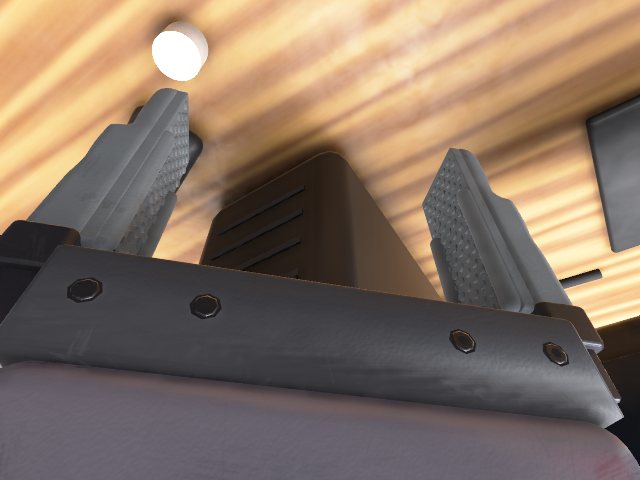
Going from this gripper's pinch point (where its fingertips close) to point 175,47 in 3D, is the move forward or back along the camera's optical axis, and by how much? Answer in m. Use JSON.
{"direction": "forward", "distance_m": 0.206}

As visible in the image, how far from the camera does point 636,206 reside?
504mm

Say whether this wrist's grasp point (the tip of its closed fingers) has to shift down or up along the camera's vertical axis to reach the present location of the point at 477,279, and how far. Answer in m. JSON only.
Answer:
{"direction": "down", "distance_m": 0.044}

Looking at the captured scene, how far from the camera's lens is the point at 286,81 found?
16.17 inches

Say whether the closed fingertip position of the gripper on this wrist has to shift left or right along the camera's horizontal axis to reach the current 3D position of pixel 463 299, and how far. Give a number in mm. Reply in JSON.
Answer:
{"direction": "right", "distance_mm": 44}

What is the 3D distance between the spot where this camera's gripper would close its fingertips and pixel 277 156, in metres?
0.33

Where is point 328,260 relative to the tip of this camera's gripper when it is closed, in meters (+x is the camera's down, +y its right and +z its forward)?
(0.049, 0.008, 0.168)

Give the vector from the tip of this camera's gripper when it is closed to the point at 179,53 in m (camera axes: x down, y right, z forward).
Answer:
(-0.137, -0.127, 0.209)

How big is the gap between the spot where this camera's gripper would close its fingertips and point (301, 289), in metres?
0.09

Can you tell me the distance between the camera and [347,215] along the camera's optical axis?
36.9 cm

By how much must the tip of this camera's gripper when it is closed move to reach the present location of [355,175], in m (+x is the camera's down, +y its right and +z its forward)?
(-0.041, 0.042, 0.303)

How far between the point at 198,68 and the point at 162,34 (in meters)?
0.04

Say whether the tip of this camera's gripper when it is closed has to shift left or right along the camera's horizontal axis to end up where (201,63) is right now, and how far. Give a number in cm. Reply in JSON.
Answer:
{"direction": "left", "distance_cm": 11.1}

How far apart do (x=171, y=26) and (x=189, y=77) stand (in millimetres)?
45

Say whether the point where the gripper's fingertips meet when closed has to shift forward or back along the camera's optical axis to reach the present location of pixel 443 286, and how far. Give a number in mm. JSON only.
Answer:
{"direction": "back", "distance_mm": 22}

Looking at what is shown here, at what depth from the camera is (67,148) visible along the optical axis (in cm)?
46.5

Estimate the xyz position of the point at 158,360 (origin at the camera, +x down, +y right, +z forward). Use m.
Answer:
(0.016, -0.022, 0.054)

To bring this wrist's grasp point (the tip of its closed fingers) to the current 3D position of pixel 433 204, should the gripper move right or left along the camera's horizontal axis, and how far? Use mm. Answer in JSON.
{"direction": "right", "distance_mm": 45}

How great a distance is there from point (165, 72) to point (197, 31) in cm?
4.9

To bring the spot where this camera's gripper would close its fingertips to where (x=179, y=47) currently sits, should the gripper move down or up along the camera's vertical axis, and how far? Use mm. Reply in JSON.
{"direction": "up", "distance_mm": 141}
